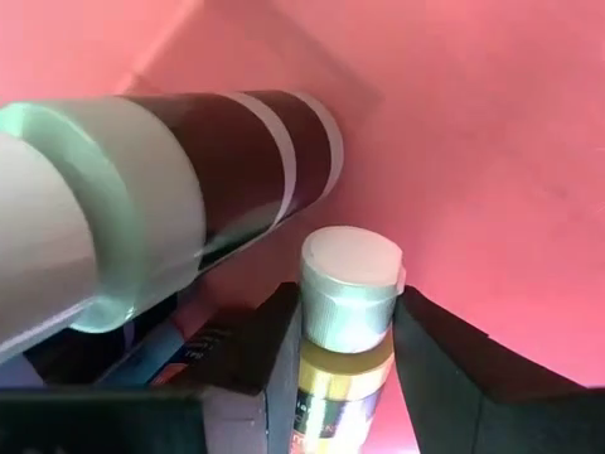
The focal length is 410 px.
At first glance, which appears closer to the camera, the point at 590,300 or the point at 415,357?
the point at 415,357

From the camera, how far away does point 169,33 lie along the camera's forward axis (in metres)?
0.125

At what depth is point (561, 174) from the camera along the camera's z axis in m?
0.100

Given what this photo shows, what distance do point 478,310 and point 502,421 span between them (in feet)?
0.238

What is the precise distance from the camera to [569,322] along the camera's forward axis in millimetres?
112

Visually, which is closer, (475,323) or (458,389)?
(458,389)

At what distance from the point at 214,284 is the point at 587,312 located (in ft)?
0.399

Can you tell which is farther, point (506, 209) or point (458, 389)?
point (506, 209)

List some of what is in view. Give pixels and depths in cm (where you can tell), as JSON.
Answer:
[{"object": "small yellow bottle", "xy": [344, 377], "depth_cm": 9.7}, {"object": "brown white-capped bottle", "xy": [224, 144]}, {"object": "white cap", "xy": [352, 284], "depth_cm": 9.0}]

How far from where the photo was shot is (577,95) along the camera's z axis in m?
0.093

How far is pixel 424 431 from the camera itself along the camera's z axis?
81 mm

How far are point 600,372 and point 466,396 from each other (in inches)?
3.19

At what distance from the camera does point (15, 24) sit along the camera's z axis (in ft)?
0.477

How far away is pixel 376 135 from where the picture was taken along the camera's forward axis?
0.113m

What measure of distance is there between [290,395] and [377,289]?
0.095ft

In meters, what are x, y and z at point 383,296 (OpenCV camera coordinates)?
(0.018, 0.016, 0.092)

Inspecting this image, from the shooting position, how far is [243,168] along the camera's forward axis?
0.253 ft

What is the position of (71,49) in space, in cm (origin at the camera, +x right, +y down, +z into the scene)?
(-7.9, -6.1, 14.0)
